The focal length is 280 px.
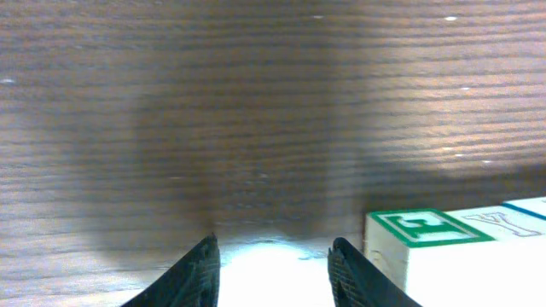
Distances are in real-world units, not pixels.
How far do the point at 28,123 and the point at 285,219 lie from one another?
9.0 cm

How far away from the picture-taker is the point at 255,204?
3.98 inches

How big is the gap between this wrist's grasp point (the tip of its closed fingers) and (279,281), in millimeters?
20

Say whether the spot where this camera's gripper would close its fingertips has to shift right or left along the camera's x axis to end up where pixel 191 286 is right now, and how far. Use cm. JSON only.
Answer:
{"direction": "left", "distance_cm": 1.9}

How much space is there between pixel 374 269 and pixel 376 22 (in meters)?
0.081

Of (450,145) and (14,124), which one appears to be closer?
(14,124)

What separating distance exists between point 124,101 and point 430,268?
111 millimetres

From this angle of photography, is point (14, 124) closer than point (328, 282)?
Yes

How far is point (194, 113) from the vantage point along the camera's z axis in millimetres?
93

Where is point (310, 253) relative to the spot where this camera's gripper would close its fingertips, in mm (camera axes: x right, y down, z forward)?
(15, 5, 12)

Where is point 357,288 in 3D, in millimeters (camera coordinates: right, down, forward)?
(20, 32, 66)

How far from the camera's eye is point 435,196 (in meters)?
0.111

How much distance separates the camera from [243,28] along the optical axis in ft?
0.299

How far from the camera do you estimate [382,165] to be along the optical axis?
105mm

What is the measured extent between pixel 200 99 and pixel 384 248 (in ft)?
0.268

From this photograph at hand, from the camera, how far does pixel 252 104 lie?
9.5 cm

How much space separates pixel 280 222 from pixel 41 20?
0.328ft

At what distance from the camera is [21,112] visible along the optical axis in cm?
8.6

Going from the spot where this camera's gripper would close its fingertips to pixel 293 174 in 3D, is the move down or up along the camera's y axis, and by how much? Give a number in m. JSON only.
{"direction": "up", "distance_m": 0.026}

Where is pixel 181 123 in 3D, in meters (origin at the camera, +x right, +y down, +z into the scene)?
(-0.031, -0.010, 0.093)

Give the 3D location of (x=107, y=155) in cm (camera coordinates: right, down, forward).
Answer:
(-5.6, 0.1, 9.1)

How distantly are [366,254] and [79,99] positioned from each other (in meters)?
0.116

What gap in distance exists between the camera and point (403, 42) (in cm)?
9.9

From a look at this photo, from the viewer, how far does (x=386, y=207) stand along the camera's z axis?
10.8cm
